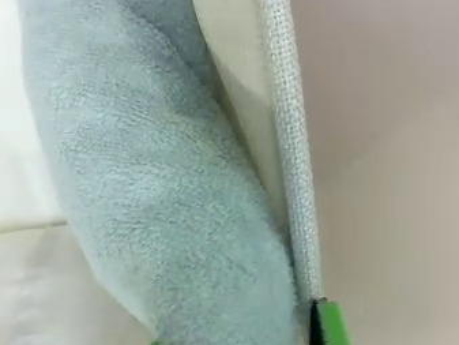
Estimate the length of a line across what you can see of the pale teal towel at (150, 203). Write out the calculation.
Physical span ≈ 5.8 cm
Opposite edges: (73, 230), (253, 169)
Span in the image = √((253 − 73)² + (230 − 169)²) = 190 px
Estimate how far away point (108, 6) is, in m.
0.167
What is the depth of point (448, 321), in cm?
35.0
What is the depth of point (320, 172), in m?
0.283
